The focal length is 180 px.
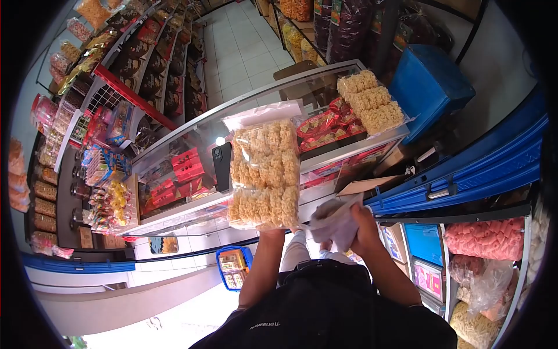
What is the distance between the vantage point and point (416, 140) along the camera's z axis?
58.7 centimetres

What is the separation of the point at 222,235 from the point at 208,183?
121.7 centimetres

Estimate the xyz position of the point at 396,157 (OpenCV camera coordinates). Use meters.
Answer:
(0.521, -0.073, 0.685)

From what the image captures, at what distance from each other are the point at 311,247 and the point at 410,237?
942mm

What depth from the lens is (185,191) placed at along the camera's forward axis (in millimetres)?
609

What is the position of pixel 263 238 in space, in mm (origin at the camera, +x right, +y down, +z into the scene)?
(-41, 146, 383)

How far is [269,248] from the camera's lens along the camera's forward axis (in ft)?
1.217

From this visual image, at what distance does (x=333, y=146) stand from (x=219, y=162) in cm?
37.8

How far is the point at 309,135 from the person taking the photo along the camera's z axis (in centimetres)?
65.2

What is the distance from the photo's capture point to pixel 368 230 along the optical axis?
0.296m

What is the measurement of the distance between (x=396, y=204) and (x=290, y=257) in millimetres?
684

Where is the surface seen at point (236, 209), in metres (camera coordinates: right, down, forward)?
(-0.086, 0.067, 0.330)

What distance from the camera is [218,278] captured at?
1349 mm

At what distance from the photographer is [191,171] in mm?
628

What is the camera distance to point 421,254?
2.246 feet

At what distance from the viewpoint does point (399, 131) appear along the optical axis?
0.492 meters
